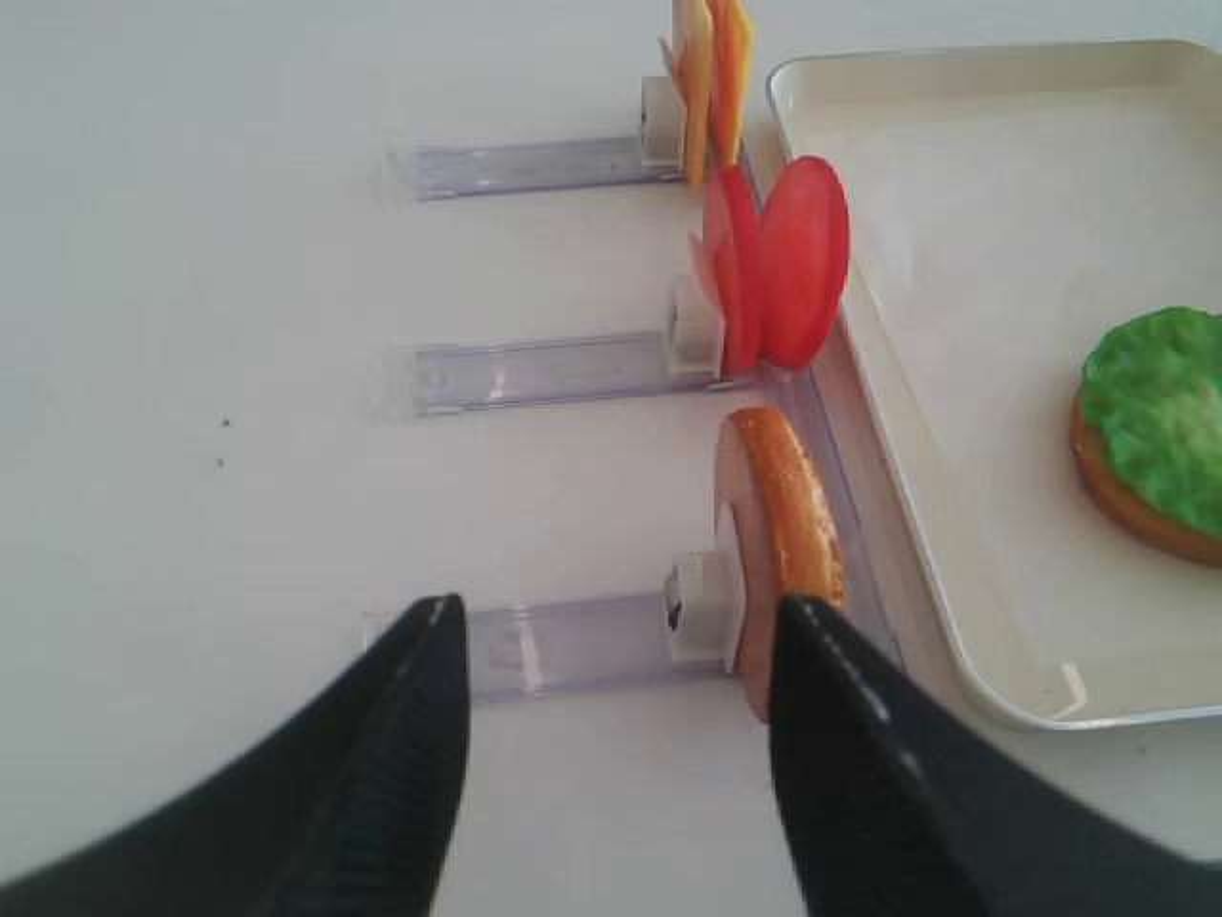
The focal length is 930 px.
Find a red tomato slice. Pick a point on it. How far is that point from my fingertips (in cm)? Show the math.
Where the fingertips would meet: pixel (621, 631), depth ≈ 12.1 cm
Red tomato slice: pixel (804, 224), depth ≈ 35.6 cm
Ahead = object depth - fingertip depth = 35.6 - 12.1 = 23.5 cm
Right of the fingertips ≈ 7.2 cm
Down from the fingertips ≈ -10.1 cm
Straight-line distance = √(ahead² + right² + down²) = √(23.5² + 7.2² + (-10.1)²) = 26.6 cm
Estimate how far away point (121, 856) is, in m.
0.06
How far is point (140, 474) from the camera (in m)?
0.37
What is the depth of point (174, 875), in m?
0.06
